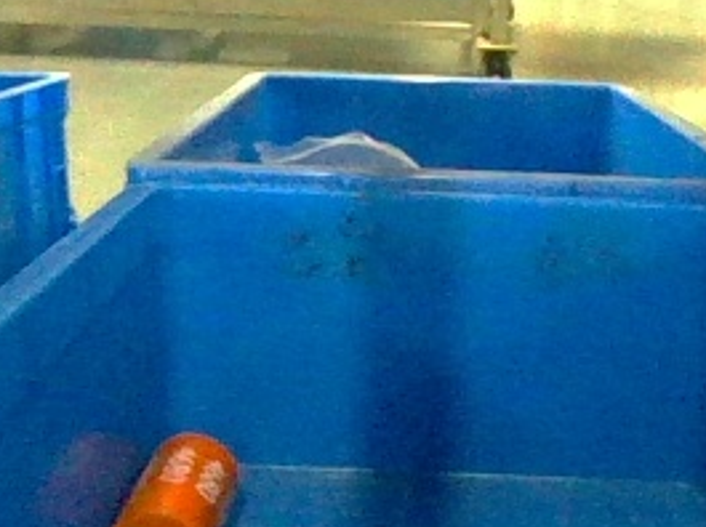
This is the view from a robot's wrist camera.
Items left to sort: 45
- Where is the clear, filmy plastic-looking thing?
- In the blue bin farther back
- Need depth of the spot near (x=171, y=515) from the camera.
- 44.7 centimetres
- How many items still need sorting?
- 45 items
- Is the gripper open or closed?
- Can't tell; no gripper is clearly visible
- Give the depth of point (x=174, y=224) relative to the camera.
- 55.0 centimetres
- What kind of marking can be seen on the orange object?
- It has pale, whitish lettering or characters on it.
